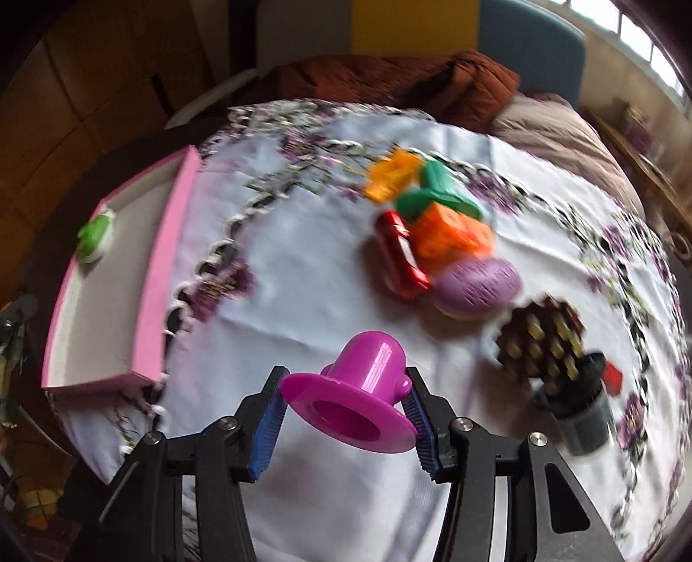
> The spot at [285, 96] — depth, in m? Format: JSON
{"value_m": 0.485}
> If you measured from the camera, would the spot at [311, 189] or the spot at [324, 138] be closer? Format: JSON
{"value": "spot at [311, 189]"}
> i need the depth for the spot at [465, 172]
(Unit: m) Format: JSON
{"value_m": 0.244}
> Tell me the distance between the camera and the spot at [493, 414]. (Unit: m) Format: JSON
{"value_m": 0.140}
